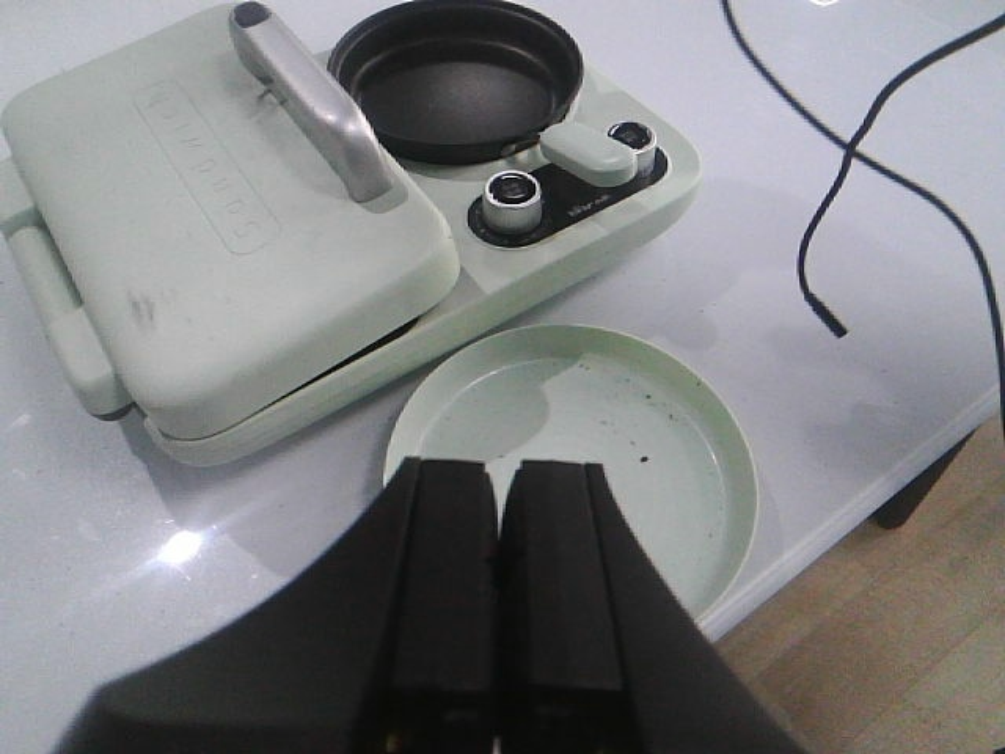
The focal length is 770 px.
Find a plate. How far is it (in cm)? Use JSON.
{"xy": [577, 393], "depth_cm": 43.1}
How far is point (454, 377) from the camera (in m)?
0.424
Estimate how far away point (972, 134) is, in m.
0.575
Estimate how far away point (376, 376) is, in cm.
39.2
